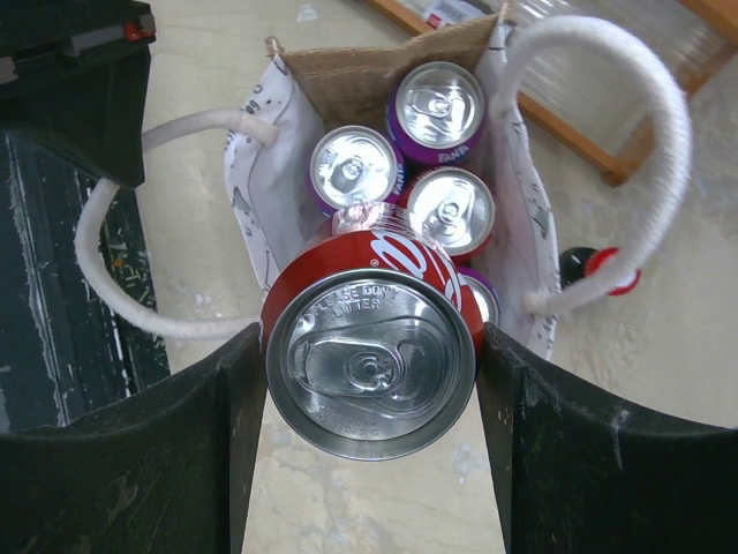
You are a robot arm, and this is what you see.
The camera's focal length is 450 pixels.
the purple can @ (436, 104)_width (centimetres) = 6.1
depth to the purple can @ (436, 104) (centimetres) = 28.0
